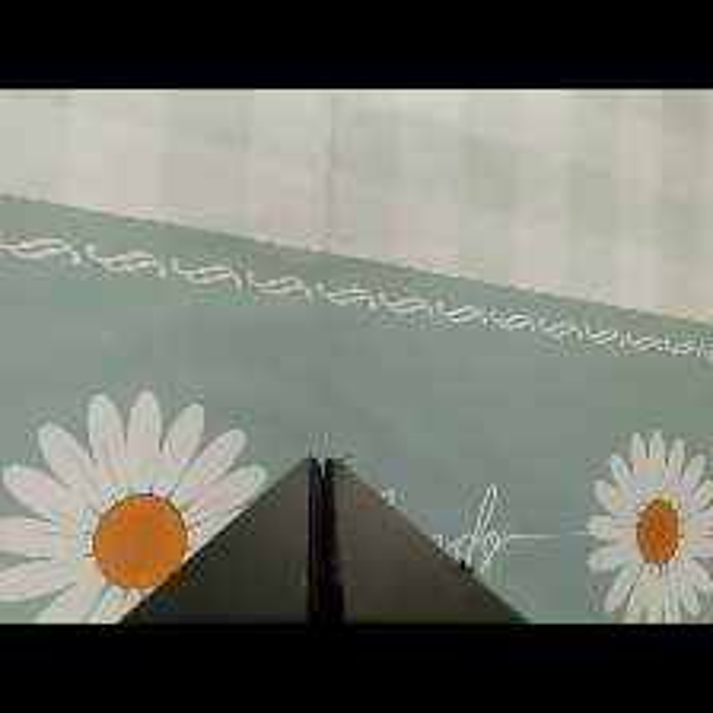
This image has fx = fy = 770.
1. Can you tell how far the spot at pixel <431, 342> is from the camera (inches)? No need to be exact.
15 inches
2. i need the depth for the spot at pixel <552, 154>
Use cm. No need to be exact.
44 centimeters
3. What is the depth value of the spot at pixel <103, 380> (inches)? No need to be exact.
12 inches
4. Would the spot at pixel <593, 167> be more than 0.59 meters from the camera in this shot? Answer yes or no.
no
